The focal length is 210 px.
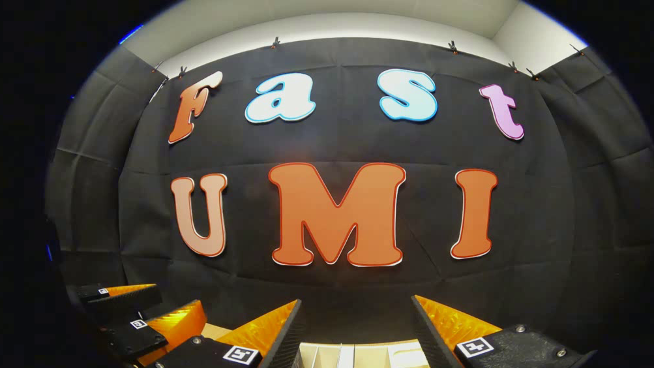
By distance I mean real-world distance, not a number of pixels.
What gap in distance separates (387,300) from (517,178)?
2.227 ft

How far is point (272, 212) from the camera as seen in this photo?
1.876 feet

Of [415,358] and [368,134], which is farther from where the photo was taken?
[368,134]

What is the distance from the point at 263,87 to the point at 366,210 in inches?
24.30

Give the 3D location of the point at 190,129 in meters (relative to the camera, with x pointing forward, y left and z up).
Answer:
(0.635, 0.517, 0.249)

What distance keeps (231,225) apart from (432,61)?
39.35 inches

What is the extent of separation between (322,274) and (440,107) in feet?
2.327

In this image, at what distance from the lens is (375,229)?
53.6 centimetres

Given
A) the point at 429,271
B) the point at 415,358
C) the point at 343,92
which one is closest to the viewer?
the point at 415,358

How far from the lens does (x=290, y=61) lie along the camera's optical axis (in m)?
0.694

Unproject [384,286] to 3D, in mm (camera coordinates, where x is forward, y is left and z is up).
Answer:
(528, -166, -341)

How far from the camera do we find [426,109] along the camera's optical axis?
1.931 ft

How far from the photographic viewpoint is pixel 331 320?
53.8 cm

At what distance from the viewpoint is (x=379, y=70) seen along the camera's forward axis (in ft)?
2.086

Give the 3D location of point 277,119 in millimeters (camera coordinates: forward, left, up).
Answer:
(624, 159, 234)

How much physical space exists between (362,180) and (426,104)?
1.236 ft

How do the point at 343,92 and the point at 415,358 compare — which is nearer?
the point at 415,358

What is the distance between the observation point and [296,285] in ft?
1.797

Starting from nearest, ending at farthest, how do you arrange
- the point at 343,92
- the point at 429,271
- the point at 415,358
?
the point at 415,358 → the point at 429,271 → the point at 343,92

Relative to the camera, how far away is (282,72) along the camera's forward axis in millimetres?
686

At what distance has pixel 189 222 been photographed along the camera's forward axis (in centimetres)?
59.3

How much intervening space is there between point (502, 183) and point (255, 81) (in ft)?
3.248

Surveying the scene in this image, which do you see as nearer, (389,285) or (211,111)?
(389,285)
